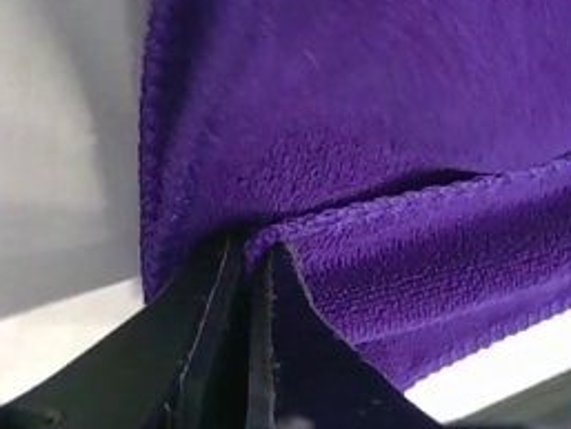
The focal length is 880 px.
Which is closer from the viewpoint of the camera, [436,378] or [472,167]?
[472,167]

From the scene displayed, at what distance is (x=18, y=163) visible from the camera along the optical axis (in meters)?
0.12

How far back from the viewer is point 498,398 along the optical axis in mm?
284

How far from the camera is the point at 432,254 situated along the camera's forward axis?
0.17 metres

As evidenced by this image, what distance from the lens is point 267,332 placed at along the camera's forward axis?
9.9 centimetres

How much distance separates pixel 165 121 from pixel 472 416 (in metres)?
0.20

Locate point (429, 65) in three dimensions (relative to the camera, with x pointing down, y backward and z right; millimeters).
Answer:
(-24, -140, 23)

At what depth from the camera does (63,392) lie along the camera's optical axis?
0.08 m

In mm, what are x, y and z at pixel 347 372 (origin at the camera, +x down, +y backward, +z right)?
(16, -88, 6)

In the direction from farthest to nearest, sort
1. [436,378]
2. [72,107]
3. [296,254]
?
[436,378], [296,254], [72,107]

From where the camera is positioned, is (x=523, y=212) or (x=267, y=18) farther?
(x=523, y=212)

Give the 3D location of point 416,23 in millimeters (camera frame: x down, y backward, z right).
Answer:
(-29, -132, 20)

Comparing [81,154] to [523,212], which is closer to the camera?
[81,154]

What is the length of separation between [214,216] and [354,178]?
27 mm

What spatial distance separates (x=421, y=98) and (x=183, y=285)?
5.4 cm

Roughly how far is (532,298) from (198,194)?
102mm

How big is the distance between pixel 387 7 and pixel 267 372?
63 mm

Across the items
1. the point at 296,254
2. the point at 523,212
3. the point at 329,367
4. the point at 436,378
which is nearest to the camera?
the point at 329,367

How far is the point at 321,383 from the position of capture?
0.09 m

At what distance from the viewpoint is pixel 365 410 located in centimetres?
7.8

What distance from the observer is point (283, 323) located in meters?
0.10

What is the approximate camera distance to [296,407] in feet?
0.26
